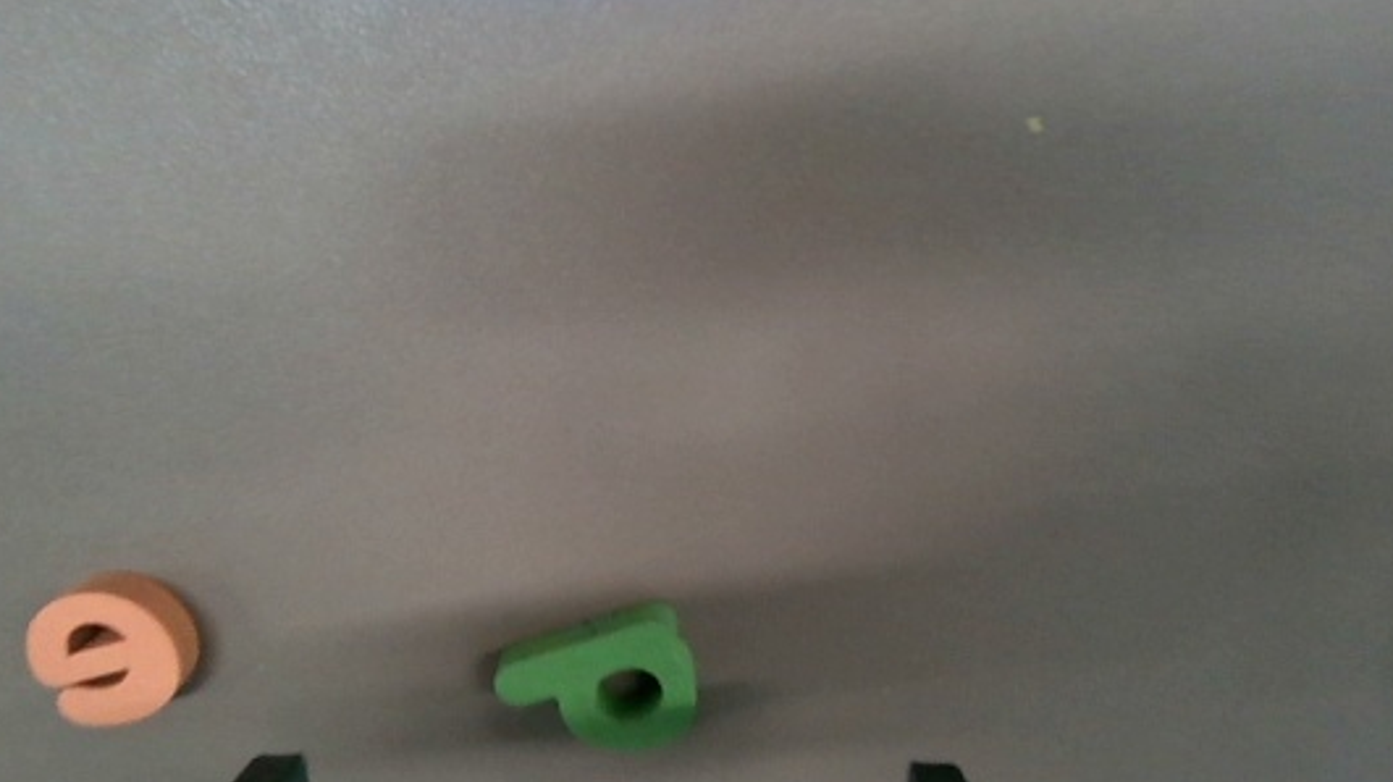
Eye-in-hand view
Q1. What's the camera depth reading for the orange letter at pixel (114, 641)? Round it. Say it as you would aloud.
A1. seventeen centimetres

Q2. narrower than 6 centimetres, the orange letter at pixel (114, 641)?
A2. yes

